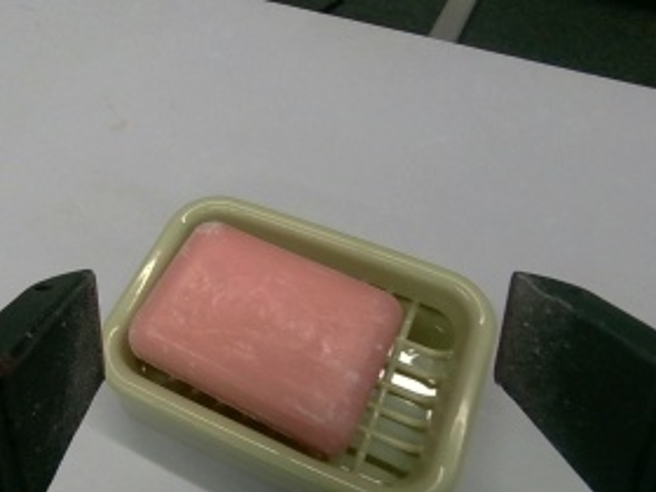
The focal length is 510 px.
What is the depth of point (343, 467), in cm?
16.0
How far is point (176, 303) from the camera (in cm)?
16.2
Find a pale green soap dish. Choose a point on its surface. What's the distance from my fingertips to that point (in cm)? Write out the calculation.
Where the fingertips would meet: at (297, 310), depth ≈ 11.2 cm
Pale green soap dish: at (390, 479), depth ≈ 15.9 cm
Forward = object depth - fingertip depth = 15.9 - 11.2 = 4.7 cm
Right of the fingertips ≈ 3.3 cm
Down from the fingertips ≈ 5.6 cm
Straight-line distance = sqrt(forward^2 + right^2 + down^2) = sqrt(4.7^2 + 3.3^2 + 5.6^2) = 8.0 cm
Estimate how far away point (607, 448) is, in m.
0.073
